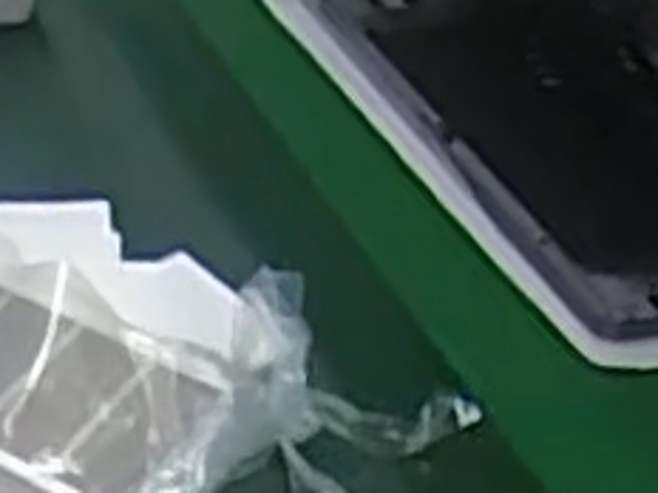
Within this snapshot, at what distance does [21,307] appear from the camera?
0.438m

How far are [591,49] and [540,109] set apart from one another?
1.33 inches

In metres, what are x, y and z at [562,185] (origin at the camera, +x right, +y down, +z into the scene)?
(0.097, -0.026, 0.721)

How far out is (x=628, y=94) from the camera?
0.722m

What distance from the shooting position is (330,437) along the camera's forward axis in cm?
48.4

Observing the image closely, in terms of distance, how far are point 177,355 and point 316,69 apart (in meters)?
0.295

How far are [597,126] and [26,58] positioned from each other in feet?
0.782

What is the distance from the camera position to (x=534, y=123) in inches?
28.84

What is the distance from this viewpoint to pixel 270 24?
29.14 inches

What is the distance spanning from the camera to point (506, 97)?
2.421 feet

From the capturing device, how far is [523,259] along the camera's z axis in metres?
0.606

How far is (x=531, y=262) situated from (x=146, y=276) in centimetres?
13.9

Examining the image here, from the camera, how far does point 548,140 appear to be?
0.728 metres

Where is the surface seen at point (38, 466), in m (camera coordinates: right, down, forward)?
(-0.068, 0.051, 0.395)

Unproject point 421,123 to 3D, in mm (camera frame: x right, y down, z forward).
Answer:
(35, -47, 649)

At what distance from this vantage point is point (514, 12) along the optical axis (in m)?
0.763
